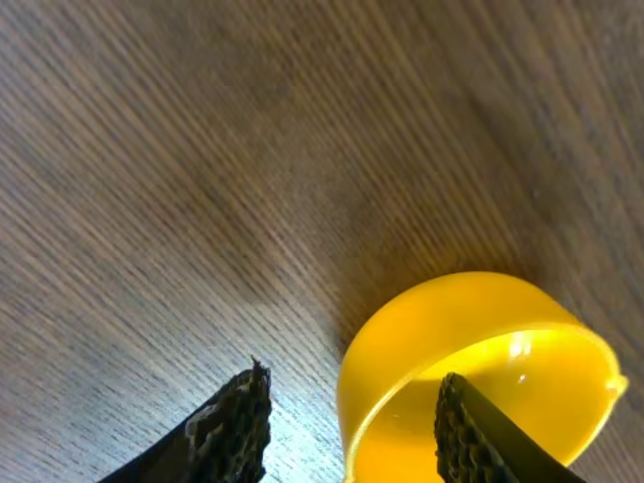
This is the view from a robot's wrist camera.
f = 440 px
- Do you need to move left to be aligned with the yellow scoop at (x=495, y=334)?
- no
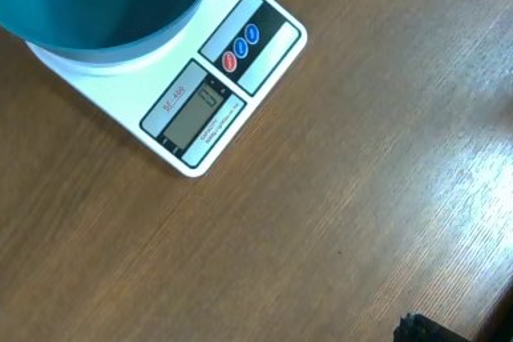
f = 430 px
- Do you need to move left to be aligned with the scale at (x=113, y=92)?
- yes
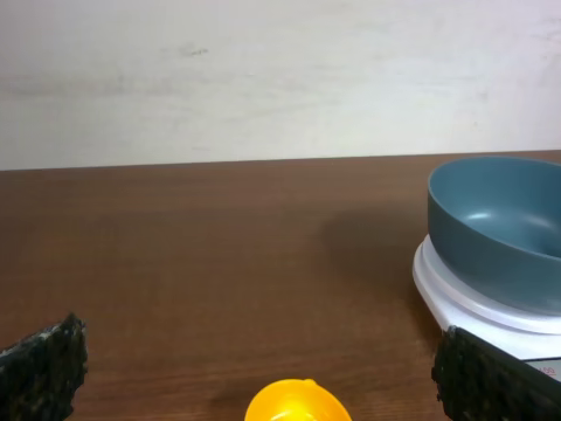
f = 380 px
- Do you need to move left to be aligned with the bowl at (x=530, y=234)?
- no
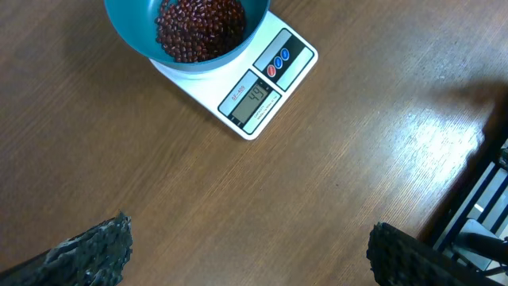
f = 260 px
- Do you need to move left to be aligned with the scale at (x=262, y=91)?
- no
